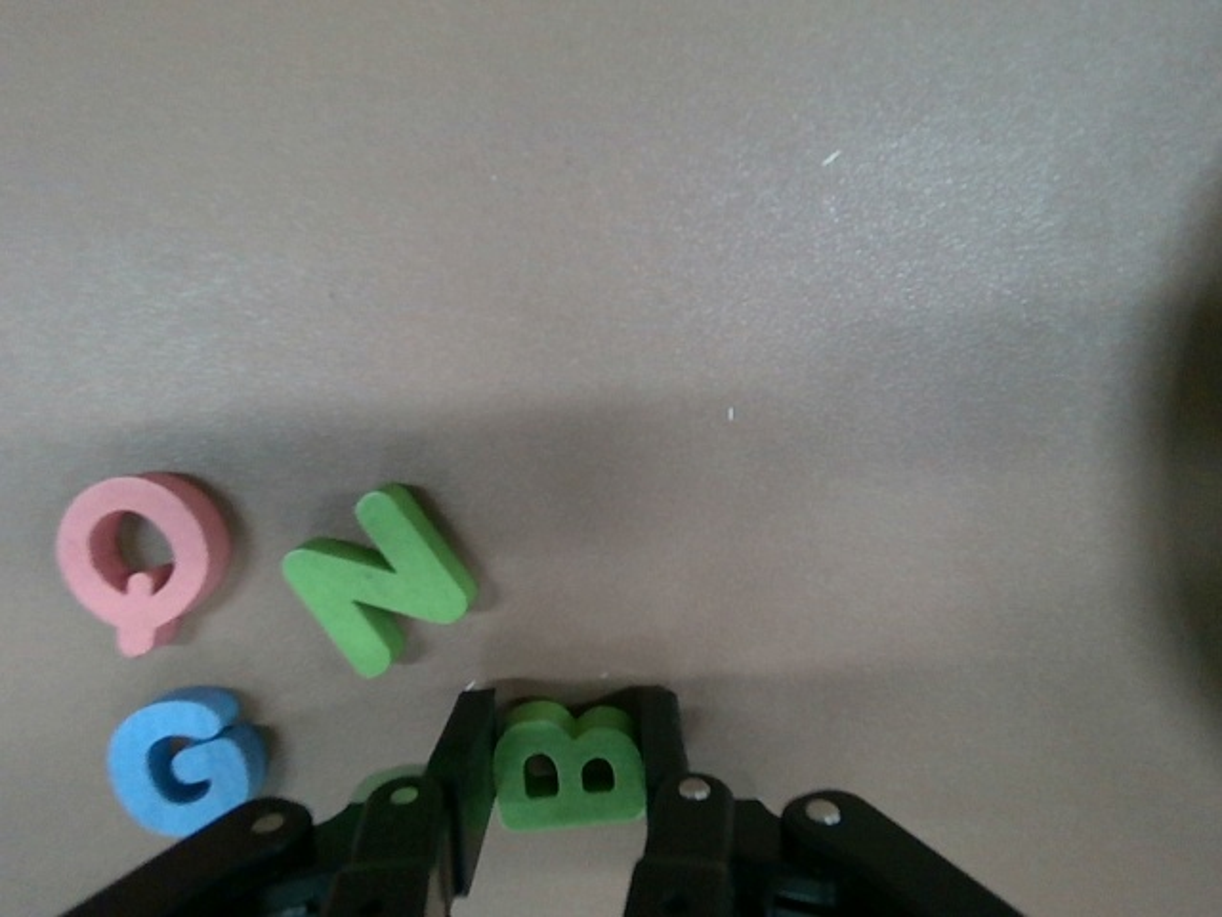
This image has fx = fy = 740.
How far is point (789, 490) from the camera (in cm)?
15.1
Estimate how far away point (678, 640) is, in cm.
15.7
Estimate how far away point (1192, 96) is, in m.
0.137
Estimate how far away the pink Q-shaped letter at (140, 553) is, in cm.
15.4
